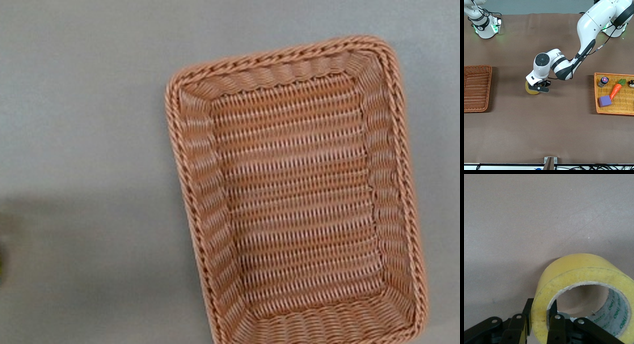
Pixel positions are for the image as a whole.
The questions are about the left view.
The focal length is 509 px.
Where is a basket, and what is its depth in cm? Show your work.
Position in the image: (295, 200)
Opposite edges: (189, 224), (412, 183)
Size in the image = sqrt((412 - 189)**2 + (224 - 183)**2) = 227 px
Real size ~ 24.6 cm
Depth = focal length * real size / size in the image = 509 * 24.6 / 227 = 55.2 cm
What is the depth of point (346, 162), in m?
0.593
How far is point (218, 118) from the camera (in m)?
0.585
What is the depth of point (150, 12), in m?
0.568
